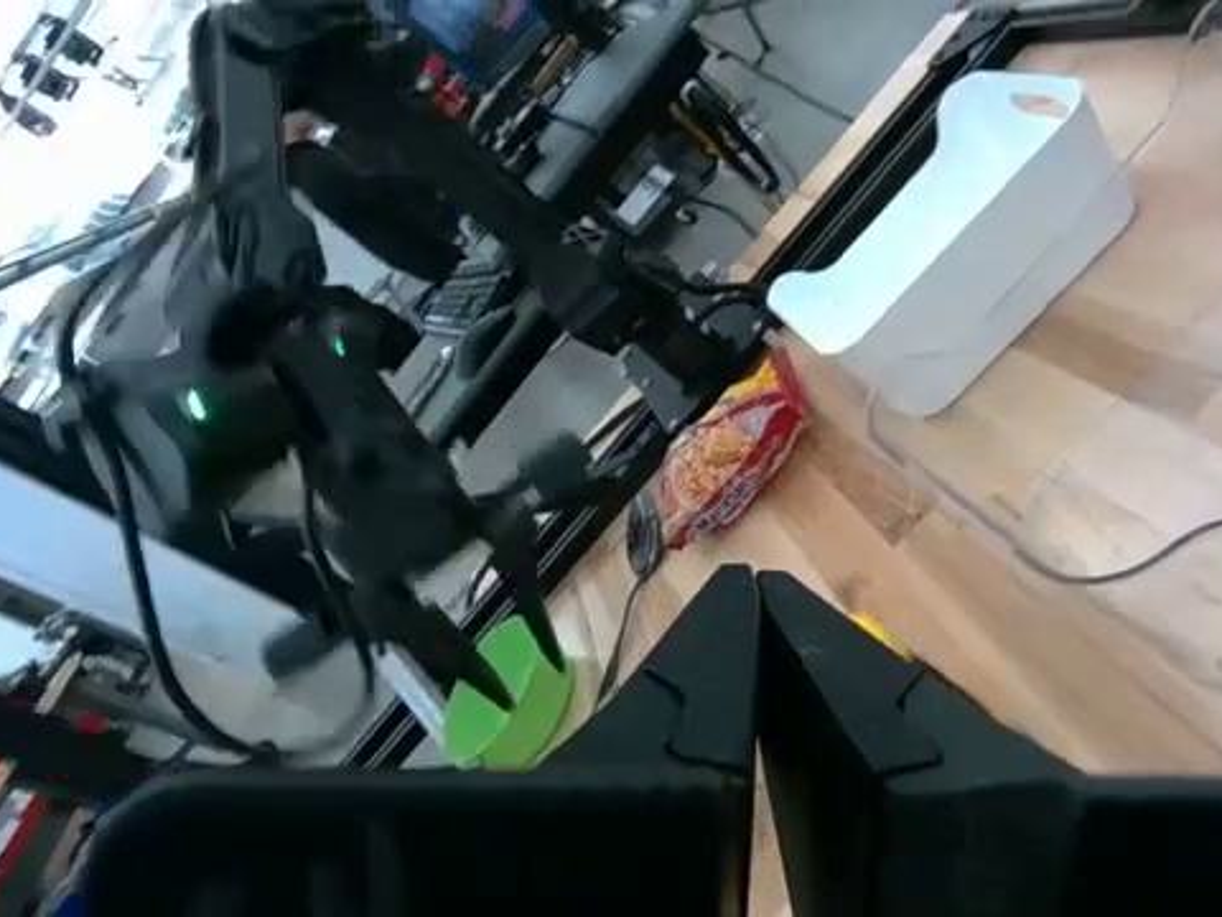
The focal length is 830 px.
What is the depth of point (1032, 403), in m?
0.448
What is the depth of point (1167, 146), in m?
0.479
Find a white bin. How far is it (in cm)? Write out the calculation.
Pixel: (1011, 207)
Edges: (836, 358), (1088, 106)
Apparent span = sqrt((1088 - 836)**2 + (358 - 106)**2) = 356 px
Physical span ~ 18.0 cm
Distance = focal length * physical span / apparent span = 830 * 18.0 / 356 = 42.0 cm
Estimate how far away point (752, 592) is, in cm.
9.4
